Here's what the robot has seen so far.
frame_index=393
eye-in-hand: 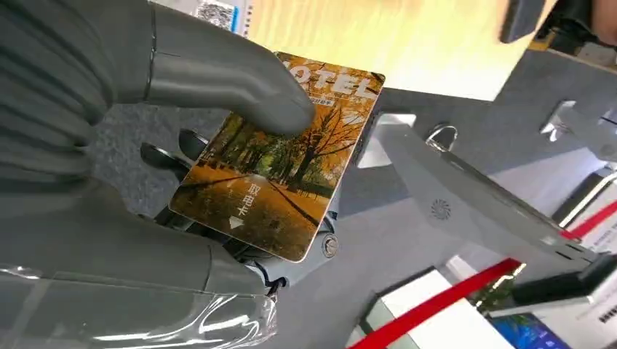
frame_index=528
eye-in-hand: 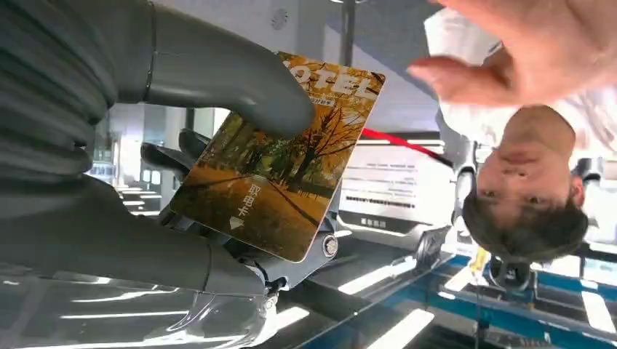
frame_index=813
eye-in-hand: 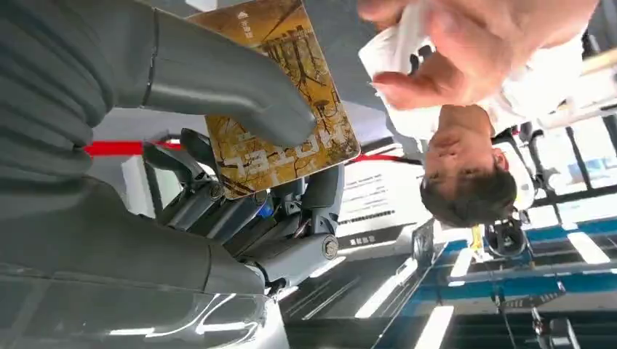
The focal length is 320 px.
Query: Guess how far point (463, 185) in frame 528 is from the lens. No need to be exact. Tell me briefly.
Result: It's roughly 167 centimeters from the lens.
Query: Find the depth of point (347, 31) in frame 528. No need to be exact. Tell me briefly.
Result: 184 centimeters, roughly.
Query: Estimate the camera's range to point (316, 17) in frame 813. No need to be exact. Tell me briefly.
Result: It's roughly 202 centimeters from the lens.
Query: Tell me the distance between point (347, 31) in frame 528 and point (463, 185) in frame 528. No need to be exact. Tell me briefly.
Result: Just about 110 centimeters.
